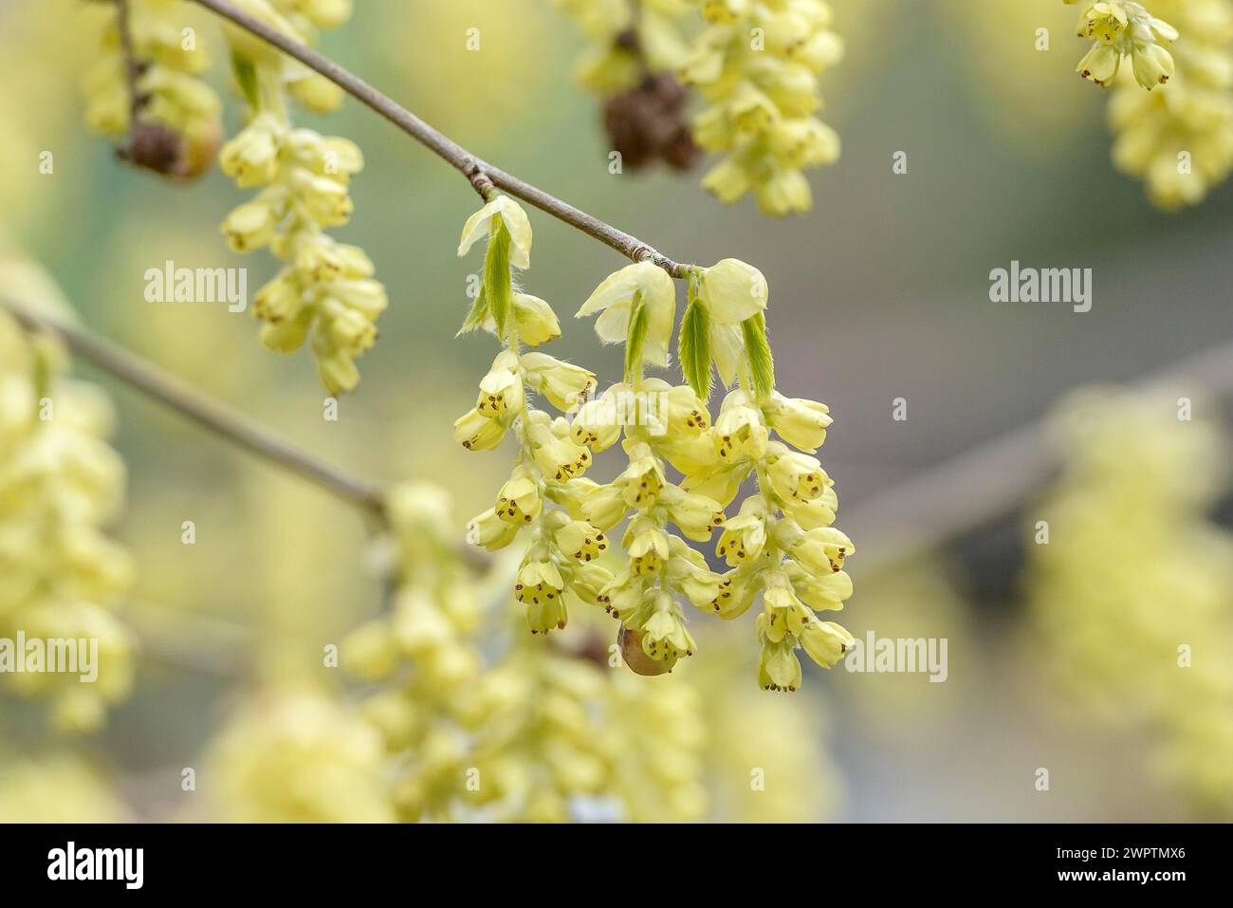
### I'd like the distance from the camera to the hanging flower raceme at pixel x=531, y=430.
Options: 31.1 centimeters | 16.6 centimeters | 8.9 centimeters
16.6 centimeters

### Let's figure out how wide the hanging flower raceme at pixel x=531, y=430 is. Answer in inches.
0.5 inches

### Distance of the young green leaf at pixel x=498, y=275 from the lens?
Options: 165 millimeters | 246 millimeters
165 millimeters

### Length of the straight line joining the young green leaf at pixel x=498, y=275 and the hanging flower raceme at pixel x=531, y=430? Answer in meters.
0.014 meters

